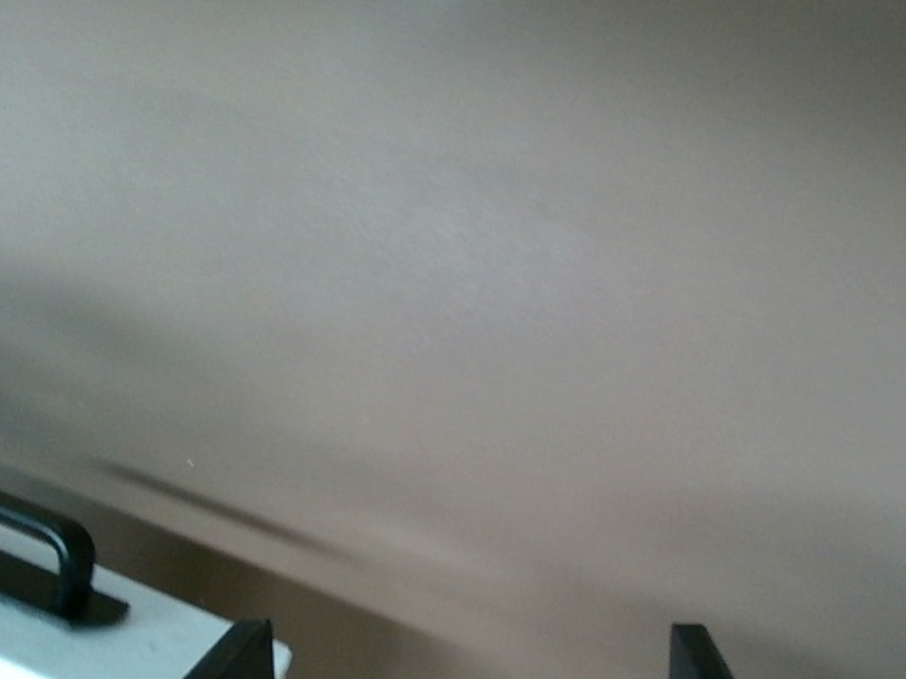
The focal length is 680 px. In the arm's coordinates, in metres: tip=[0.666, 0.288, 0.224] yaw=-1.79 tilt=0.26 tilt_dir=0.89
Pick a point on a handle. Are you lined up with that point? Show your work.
Handle: pixel (74, 547)
Going straight down, the gripper lands at: (591, 496)
Error right in the picture ~ -0.188 m
Error up in the picture ~ -0.001 m
Picture right, in the arm's axes = (cos(yaw), sin(yaw)) = (cos(-1.79), sin(-1.79)) = (-0.217, -0.976)
Picture up, in the arm's axes = (-sin(yaw), cos(yaw)) = (0.976, -0.217)
Move = error right * picture right + error up * picture up = -0.188 * (-0.217, -0.976) + (-0.001) * (0.976, -0.217) = (0.040, 0.184) m
Target = tip + move = (0.666, 0.288) + (0.040, 0.184) = (0.706, 0.472) m
Length of the move = sqrt(0.040**2 + 0.184**2) = 0.188 m
Lined up (within 0.02 m)? 0.188 >= 0.02, so no
